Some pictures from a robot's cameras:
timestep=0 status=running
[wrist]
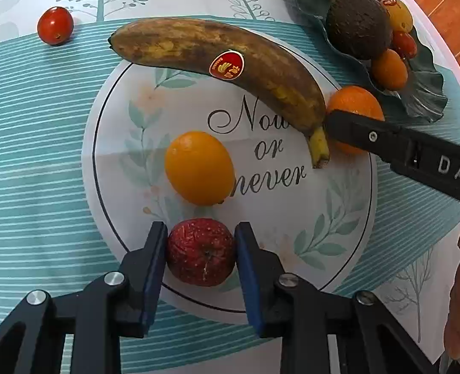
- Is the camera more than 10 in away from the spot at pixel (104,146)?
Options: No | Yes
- No
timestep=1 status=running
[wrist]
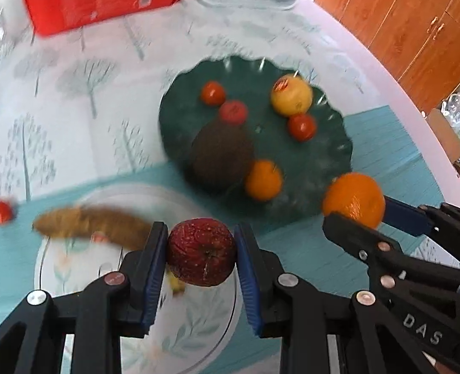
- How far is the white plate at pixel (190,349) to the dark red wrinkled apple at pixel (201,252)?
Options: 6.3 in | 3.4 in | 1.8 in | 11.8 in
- 6.3 in
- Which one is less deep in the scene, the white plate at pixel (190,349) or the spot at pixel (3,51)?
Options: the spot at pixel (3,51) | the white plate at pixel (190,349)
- the white plate at pixel (190,349)
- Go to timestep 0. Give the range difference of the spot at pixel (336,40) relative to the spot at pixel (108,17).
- 1.1 in
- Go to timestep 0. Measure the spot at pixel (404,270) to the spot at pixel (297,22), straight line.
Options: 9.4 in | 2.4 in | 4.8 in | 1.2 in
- 9.4 in
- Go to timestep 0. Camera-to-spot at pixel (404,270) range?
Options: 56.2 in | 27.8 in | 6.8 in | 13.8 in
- 6.8 in
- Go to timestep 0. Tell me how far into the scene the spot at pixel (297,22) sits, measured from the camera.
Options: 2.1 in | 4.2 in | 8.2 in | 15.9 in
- 8.2 in
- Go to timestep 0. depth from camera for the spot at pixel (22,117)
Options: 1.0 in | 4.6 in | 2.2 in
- 4.6 in
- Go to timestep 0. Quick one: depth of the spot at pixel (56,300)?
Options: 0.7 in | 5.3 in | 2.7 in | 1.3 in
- 2.7 in
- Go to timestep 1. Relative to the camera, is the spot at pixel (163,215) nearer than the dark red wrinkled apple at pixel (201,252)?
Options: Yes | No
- No
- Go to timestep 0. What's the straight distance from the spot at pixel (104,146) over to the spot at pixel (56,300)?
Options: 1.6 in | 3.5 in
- 3.5 in
